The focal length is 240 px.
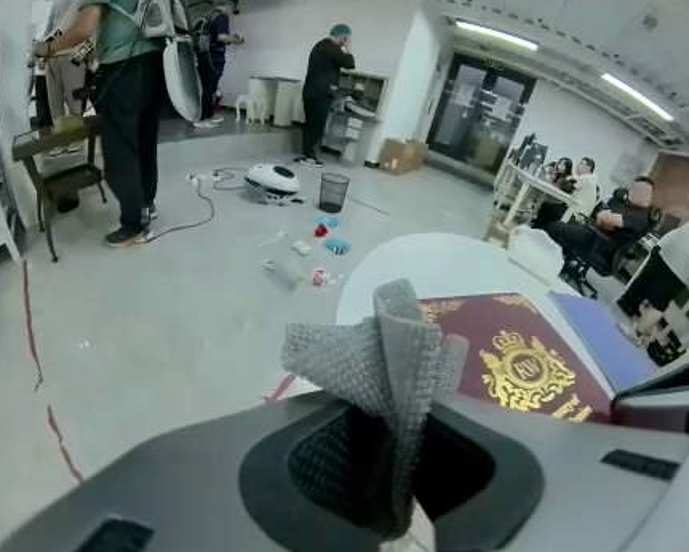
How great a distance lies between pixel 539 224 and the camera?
2.228 meters

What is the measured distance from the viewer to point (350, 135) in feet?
9.531

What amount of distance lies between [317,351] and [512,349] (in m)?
0.161

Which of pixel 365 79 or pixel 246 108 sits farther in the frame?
pixel 246 108

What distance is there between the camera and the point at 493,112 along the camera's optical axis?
11.492 feet

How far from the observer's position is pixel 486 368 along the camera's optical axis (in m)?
0.144

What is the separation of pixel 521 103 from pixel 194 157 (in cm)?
530.3

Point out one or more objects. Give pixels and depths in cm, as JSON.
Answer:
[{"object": "book", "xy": [531, 372], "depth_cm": 14.4}, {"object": "cloth", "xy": [378, 356], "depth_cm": 8.4}]

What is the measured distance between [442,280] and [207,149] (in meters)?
2.773

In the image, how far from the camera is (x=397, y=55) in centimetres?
235.2

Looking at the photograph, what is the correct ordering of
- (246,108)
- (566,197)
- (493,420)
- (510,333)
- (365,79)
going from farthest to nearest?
(246,108) > (365,79) > (566,197) > (510,333) > (493,420)

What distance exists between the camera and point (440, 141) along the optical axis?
425.7 cm

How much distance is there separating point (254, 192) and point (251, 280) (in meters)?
0.911

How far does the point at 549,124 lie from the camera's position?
9.737 feet

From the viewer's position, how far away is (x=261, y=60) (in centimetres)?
301.5

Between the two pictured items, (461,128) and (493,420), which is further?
(461,128)

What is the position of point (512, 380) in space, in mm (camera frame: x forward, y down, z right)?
(138, 75, 115)

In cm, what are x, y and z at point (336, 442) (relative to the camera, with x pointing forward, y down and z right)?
(8.1, 6.1, -0.4)
